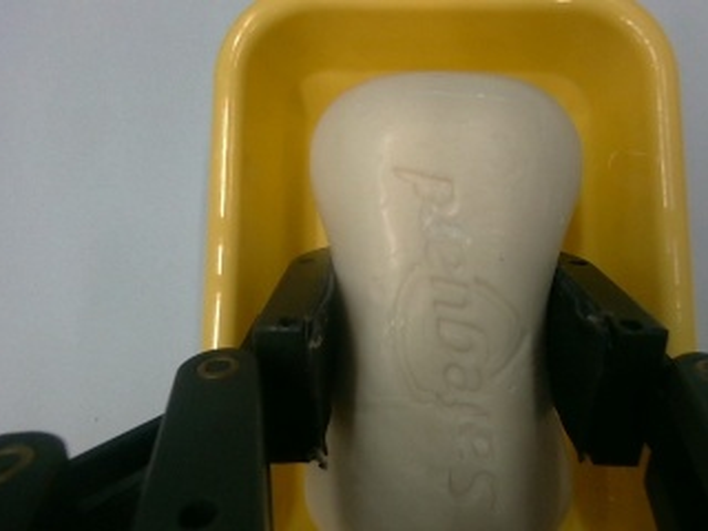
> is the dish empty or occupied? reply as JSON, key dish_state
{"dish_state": "occupied"}
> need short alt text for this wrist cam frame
Gripper around white soap in yellow dish
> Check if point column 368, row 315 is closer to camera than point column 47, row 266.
yep
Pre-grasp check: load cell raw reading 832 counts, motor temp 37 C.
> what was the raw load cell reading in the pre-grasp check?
832 counts
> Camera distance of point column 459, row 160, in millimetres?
69 millimetres
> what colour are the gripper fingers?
Black
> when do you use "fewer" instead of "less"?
Use "fewer" with things you can count, and "less" with amounts you can't count individually.
